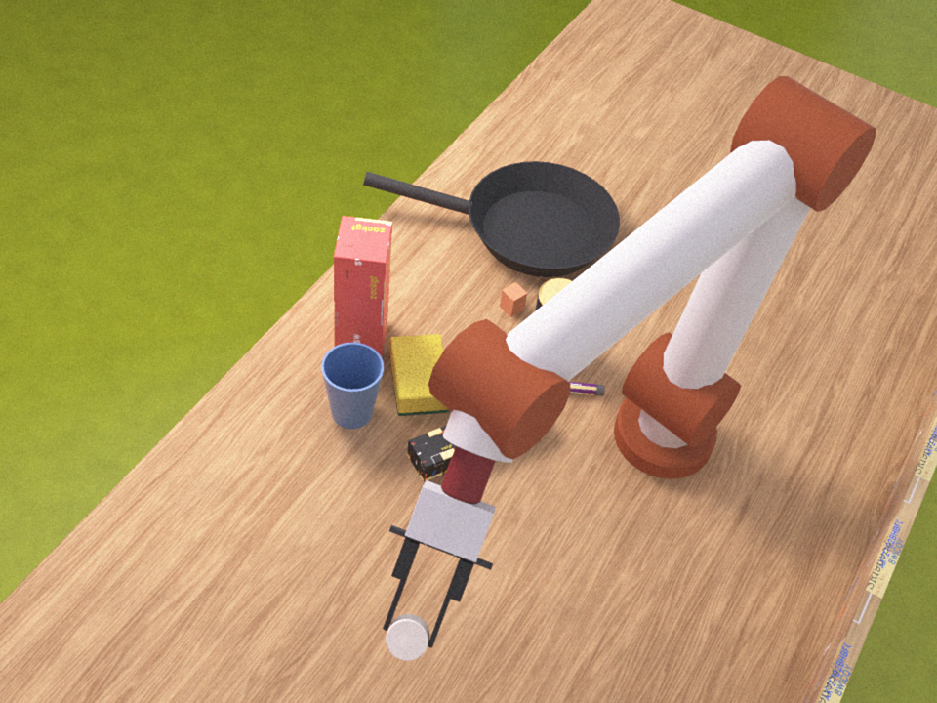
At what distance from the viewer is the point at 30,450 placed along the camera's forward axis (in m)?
2.492

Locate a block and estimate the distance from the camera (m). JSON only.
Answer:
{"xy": [512, 299], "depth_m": 1.711}

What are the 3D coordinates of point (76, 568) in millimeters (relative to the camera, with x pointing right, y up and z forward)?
(-480, -266, 1419)

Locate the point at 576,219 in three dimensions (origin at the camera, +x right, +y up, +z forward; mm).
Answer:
(175, 214, 1877)

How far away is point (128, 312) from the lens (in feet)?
9.038

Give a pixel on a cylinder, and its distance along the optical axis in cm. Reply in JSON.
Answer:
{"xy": [407, 637], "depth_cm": 127.6}

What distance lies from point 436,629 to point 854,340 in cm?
85.7

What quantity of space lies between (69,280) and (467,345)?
1.847m

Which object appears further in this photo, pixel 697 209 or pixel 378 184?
pixel 378 184

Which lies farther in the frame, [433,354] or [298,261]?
[298,261]

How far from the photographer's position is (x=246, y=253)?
9.542 feet

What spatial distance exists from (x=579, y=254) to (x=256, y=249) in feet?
4.285

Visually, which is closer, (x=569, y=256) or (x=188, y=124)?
(x=569, y=256)

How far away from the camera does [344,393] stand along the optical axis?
150.7 centimetres

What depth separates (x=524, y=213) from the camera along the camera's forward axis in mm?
1876

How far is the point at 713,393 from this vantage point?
1.468m

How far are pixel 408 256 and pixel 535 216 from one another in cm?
22.6

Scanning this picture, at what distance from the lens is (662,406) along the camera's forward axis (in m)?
1.497

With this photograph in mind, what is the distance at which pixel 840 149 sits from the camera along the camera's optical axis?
1.212 metres
